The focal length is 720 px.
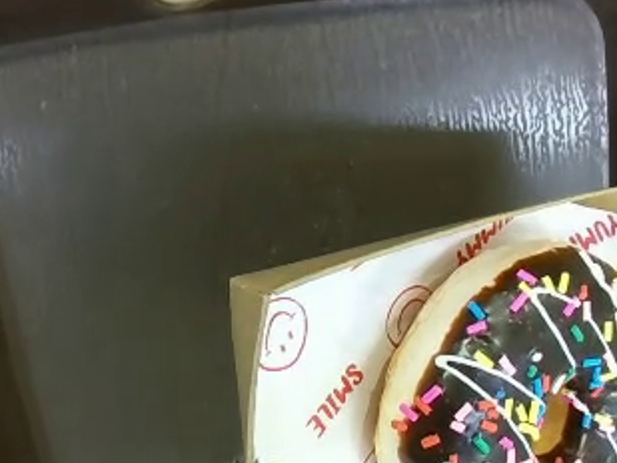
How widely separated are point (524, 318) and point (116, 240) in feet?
0.535

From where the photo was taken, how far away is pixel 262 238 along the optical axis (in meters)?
0.272

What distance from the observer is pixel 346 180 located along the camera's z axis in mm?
268

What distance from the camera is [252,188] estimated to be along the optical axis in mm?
267

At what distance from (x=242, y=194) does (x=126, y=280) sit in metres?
0.057

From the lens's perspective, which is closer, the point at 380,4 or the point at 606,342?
the point at 606,342

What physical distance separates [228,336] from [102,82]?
0.358 ft

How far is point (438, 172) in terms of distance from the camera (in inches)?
10.55

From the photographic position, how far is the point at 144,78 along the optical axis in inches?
10.08

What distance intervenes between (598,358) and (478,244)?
46mm

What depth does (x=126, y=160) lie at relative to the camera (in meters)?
0.263

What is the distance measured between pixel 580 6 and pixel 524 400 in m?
0.161

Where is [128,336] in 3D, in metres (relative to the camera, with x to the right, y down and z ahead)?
(-0.072, 0.041, 0.280)

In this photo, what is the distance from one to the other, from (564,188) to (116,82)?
17.4cm

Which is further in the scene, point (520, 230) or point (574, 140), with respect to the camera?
point (574, 140)

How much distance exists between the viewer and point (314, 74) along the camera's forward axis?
0.846ft

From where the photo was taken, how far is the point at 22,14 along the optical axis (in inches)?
9.37

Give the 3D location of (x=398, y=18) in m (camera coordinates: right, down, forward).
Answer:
(0.033, -0.077, 0.254)

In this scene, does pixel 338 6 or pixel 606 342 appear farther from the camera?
pixel 338 6

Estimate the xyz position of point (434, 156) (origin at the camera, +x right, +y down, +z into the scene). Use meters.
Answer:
(0.047, -0.028, 0.266)

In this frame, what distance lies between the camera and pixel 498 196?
27.0cm
